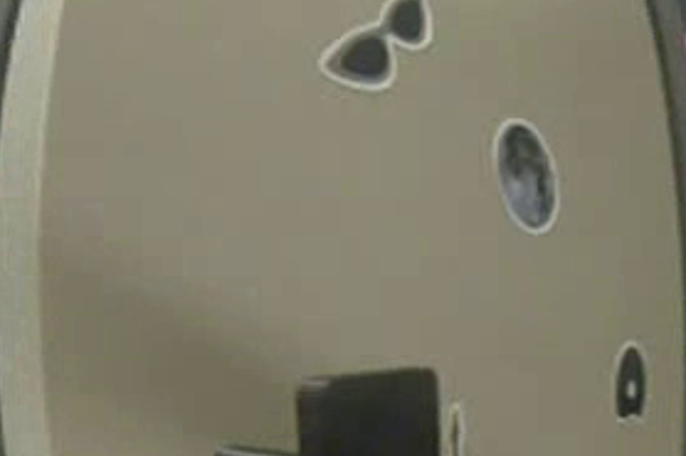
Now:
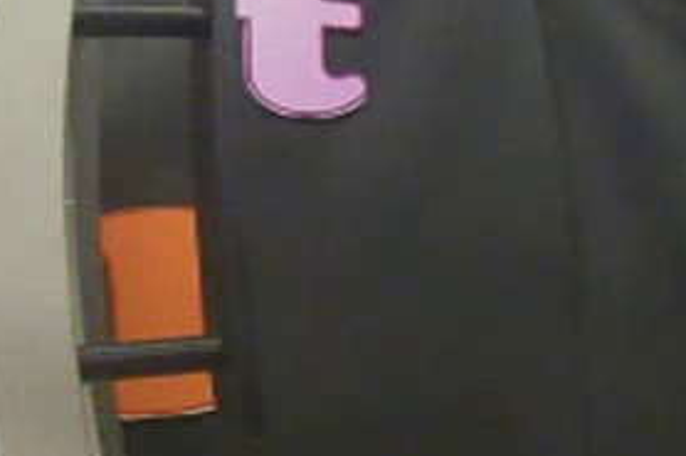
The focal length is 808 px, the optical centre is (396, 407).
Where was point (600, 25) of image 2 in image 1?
out of view
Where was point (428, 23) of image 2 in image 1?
out of view
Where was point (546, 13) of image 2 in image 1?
out of view
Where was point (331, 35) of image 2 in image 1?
out of view
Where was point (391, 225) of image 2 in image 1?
out of view
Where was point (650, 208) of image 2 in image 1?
out of view
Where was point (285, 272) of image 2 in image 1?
out of view
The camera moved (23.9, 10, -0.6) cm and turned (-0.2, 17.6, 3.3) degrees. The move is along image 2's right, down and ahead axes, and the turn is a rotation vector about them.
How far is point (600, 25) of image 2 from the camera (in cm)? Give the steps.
In image 1: out of view, so can't triangulate
Estimated depth ≈ 104.7 cm
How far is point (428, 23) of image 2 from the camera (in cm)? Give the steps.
In image 1: out of view, so can't triangulate
Estimated depth ≈ 106.5 cm
